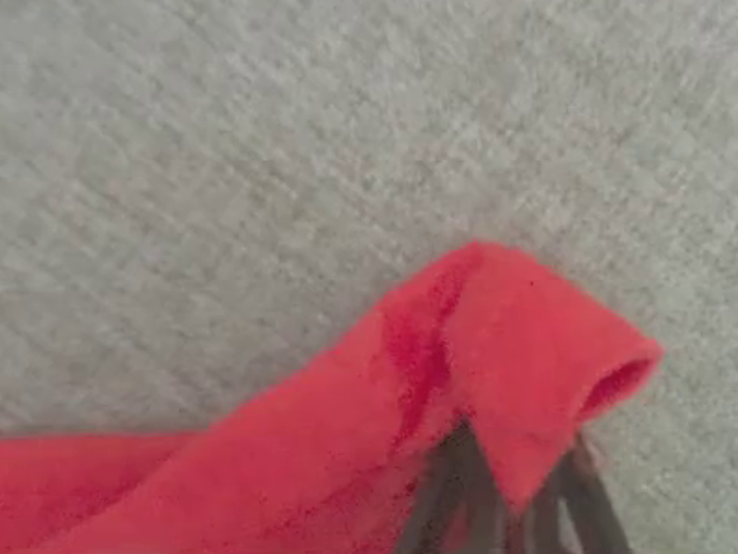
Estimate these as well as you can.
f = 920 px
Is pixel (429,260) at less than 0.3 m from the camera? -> yes
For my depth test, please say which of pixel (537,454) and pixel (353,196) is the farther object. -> pixel (353,196)
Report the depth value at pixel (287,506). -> 0.099 m
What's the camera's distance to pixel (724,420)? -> 0.110 m
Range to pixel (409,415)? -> 0.101 m
